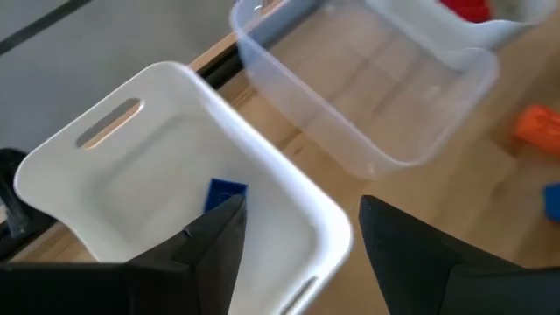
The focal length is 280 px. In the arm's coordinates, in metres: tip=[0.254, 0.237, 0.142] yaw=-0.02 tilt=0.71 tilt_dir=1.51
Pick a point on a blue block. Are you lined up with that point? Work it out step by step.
Blue block: pixel (224, 188)
Where the gripper would land if lowered vertically: (287, 241)
Offset right in the picture ≈ -0.055 m
Offset up in the picture ≈ 0.041 m
Picture right, in the arm's axes = (cos(yaw), sin(yaw)) = (cos(-0.02), sin(-0.02)) = (1.000, -0.020)
Picture up, in the arm's axes = (-sin(yaw), cos(yaw)) = (0.020, 1.000)
Move = offset right * picture right + offset up * picture up = -0.055 * (1.000, -0.020) + 0.041 * (0.020, 1.000) = (-0.054, 0.042) m
Target = tip + move = (0.254, 0.237) + (-0.054, 0.042) = (0.200, 0.279) m
Distance to move = sqrt((-0.054)^2 + 0.042^2) = 0.068 m
Lined up (within 0.02 m)? 0.068 >= 0.02, so no
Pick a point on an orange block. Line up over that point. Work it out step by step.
Orange block: pixel (537, 127)
Where the gripper would land if lowered vertically: (287, 241)
Offset right in the picture ≈ 0.255 m
Offset up in the picture ≈ 0.112 m
Picture right, in the arm's axes = (cos(yaw), sin(yaw)) = (cos(-0.02), sin(-0.02)) = (1.000, -0.020)
Picture up, in the arm's axes = (-sin(yaw), cos(yaw)) = (0.020, 1.000)
Move = offset right * picture right + offset up * picture up = 0.255 * (1.000, -0.020) + 0.112 * (0.020, 1.000) = (0.257, 0.107) m
Target = tip + move = (0.254, 0.237) + (0.257, 0.107) = (0.511, 0.344) m
Distance to move = sqrt(0.257^2 + 0.107^2) = 0.278 m
Lined up already (within 0.02 m)? 0.278 >= 0.02, so no
